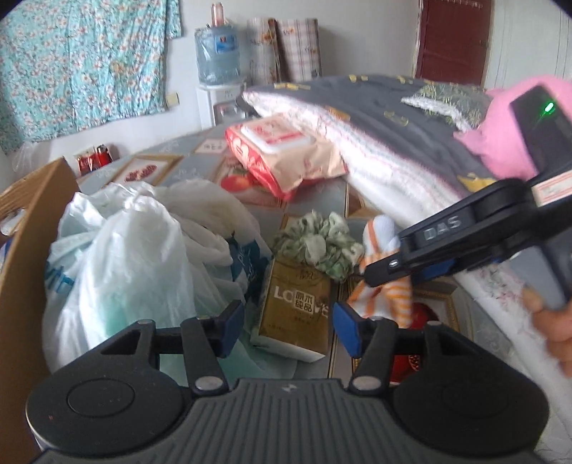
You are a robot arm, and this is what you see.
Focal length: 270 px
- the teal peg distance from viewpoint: teal peg not visible
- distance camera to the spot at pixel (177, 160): 41 centimeters
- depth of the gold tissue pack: 18 centimeters
